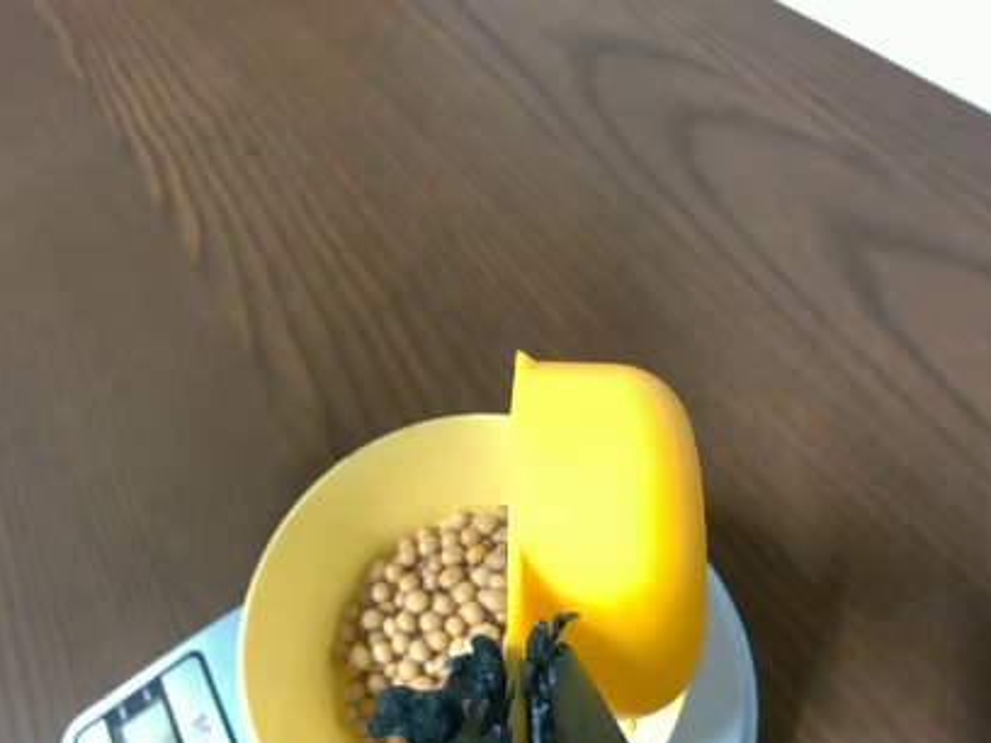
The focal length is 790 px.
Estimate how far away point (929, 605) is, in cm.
26.3
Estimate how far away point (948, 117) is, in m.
0.374
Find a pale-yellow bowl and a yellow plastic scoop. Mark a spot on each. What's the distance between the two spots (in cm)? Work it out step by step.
Pale-yellow bowl: pixel (421, 474), depth ≈ 24.3 cm
Yellow plastic scoop: pixel (606, 462), depth ≈ 12.6 cm
Gap across the image ≈ 4.1 cm
Depth gap = 24.3 − 12.6 = 11.7 cm
Distance = √(gap across the image² + depth gap²) = √(4.1² + 11.7²) = 12.4 cm
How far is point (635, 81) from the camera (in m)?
0.427
